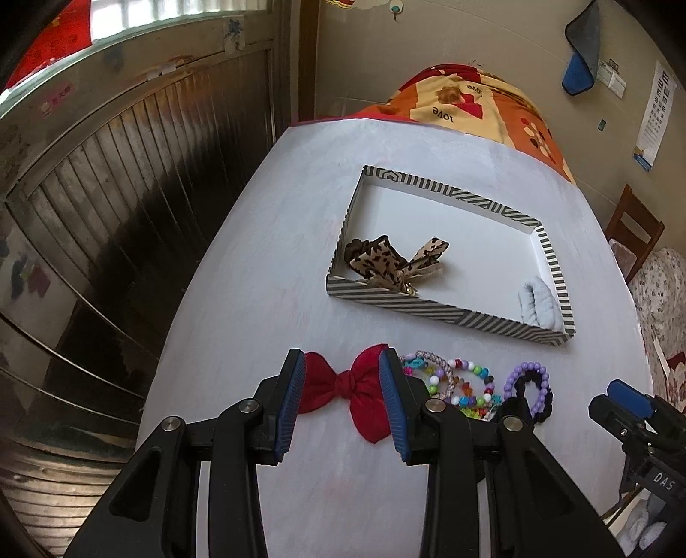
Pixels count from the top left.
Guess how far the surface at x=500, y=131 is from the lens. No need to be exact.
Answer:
0.46 meters
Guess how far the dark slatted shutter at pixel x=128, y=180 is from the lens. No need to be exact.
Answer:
0.23 meters
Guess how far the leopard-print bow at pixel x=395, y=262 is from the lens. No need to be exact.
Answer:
0.25 meters
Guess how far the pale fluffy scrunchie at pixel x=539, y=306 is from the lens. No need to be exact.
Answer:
0.26 meters
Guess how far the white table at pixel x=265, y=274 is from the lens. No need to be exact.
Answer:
0.29 meters
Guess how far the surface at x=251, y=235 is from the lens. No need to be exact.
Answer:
0.32 meters
